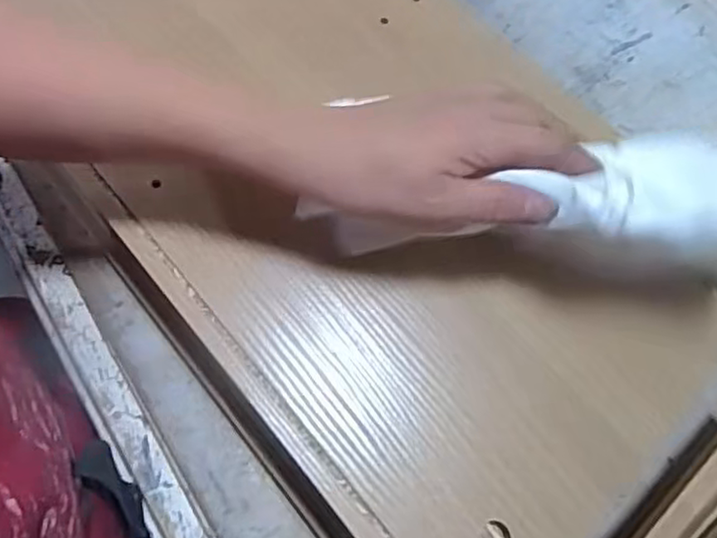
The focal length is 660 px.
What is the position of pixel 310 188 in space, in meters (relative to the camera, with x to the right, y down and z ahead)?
(-0.023, -0.039, 0.302)

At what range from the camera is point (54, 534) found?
0.279 metres

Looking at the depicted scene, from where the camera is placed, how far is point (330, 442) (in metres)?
0.359

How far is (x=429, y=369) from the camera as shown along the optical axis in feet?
1.227

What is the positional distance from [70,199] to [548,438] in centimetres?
33.7

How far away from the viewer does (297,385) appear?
36.5 centimetres

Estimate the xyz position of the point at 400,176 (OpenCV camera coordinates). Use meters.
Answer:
(0.018, -0.043, 0.294)

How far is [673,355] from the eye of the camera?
38.9 cm

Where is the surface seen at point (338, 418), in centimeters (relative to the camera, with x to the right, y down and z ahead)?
(-1.3, 7.4, 36.3)

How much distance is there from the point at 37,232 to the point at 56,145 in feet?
0.628

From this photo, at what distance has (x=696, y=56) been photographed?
1.811 ft

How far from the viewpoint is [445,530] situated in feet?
1.158

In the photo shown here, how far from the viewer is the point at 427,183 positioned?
0.297 meters

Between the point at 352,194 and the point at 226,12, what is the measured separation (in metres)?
0.230

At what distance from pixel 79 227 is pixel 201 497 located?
0.632 feet

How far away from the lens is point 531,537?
13.97 inches

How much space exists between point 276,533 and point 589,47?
43.5 cm

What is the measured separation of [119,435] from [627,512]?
314mm
